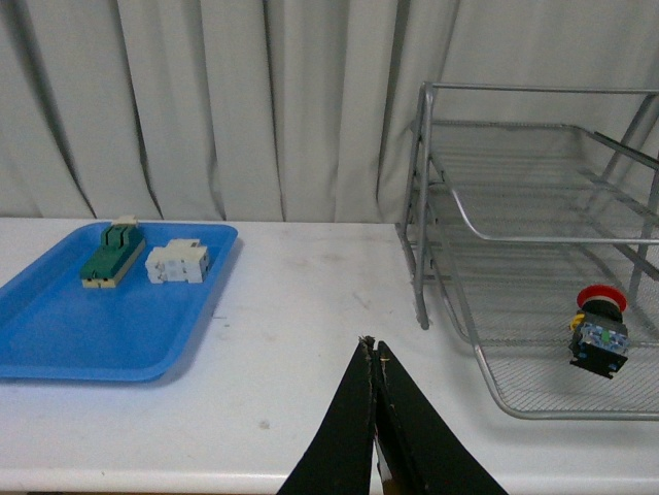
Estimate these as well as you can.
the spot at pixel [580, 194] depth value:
64.0 cm
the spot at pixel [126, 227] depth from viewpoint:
60.3 cm
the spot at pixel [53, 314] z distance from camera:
51.1 cm
